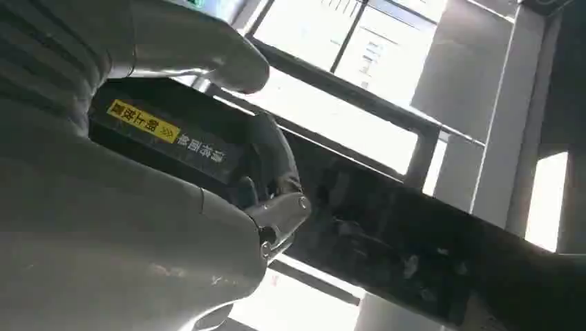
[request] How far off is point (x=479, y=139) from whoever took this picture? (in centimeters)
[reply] 283.8 centimeters
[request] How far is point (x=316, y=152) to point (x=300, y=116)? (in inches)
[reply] 104.3 inches
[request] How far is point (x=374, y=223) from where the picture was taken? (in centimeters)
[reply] 37.5 centimeters
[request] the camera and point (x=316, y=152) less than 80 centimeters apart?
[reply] yes
